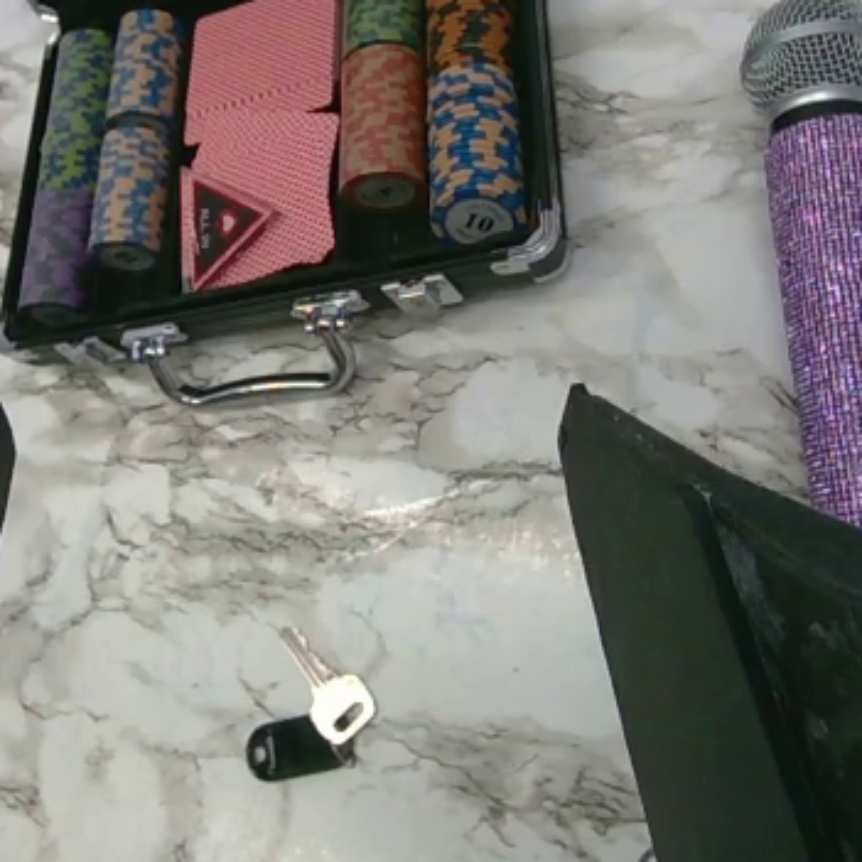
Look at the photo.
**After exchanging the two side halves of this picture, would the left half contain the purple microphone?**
yes

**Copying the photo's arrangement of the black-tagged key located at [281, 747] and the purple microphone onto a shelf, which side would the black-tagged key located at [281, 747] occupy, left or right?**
left

